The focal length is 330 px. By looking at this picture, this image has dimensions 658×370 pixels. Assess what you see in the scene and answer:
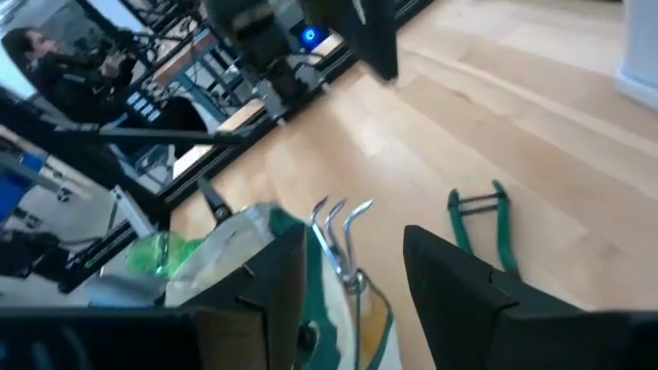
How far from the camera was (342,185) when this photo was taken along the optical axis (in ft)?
1.476

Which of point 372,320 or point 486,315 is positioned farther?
point 372,320

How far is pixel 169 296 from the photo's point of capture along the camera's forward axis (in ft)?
0.859

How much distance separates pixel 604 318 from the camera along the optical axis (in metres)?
0.040

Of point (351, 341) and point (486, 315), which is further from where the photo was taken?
point (351, 341)

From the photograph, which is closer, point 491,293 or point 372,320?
point 491,293

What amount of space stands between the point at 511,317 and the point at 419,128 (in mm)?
401

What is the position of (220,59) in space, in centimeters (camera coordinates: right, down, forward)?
(-104.6, -121.1, 325.3)

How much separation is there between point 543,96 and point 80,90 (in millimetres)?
2135

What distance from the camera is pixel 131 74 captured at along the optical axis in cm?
183.2

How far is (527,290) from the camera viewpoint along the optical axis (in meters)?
0.065

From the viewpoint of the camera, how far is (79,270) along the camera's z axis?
694 mm

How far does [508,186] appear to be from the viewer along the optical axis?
324 mm

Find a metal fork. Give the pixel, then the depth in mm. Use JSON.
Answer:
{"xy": [352, 279], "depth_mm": 229}

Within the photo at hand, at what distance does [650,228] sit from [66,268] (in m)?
0.905

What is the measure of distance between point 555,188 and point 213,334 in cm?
33.9

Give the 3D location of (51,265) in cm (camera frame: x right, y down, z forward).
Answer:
(-55.2, 16.6, 66.3)

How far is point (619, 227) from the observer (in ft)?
0.836
